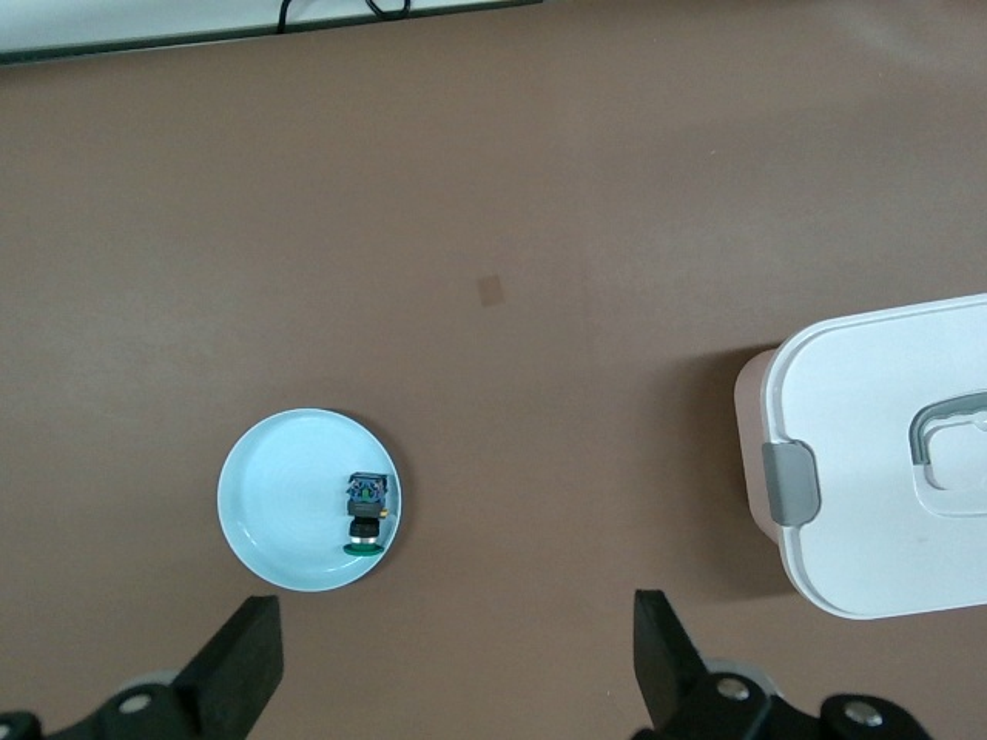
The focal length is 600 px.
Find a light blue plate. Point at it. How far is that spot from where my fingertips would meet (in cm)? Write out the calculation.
Where the fingertips would meet: pixel (461, 602), depth: about 16.4 cm
Light blue plate: pixel (286, 474), depth: about 60.7 cm
Ahead = object depth - fingertip depth = 60.7 - 16.4 = 44.3 cm
Right of the fingertips: about -20.6 cm
Down from the fingertips: about 3.7 cm
Straight-line distance = sqrt(ahead^2 + right^2 + down^2) = sqrt(44.3^2 + (-20.6)^2 + 3.7^2) = 49.0 cm
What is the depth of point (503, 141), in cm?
59.8
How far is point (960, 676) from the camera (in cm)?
60.8
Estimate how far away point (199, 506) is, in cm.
61.1
